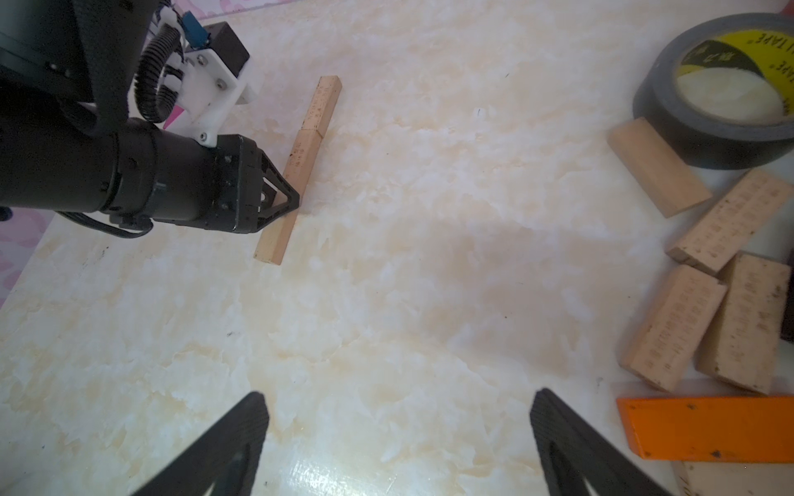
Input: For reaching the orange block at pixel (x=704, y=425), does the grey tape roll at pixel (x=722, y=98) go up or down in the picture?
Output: down
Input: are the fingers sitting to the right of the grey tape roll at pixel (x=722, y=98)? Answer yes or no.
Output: no
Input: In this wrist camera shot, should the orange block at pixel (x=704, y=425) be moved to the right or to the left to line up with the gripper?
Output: left
